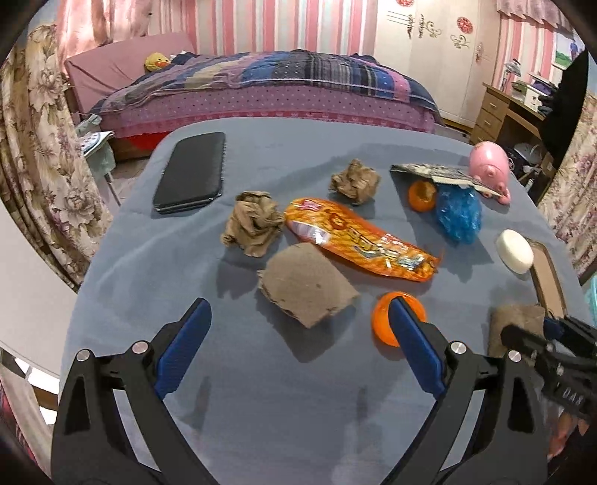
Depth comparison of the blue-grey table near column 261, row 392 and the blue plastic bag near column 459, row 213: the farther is the blue plastic bag.
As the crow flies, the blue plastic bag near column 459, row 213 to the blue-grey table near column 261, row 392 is 22 centimeters.
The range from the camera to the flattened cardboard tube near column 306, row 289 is 14 centimeters.
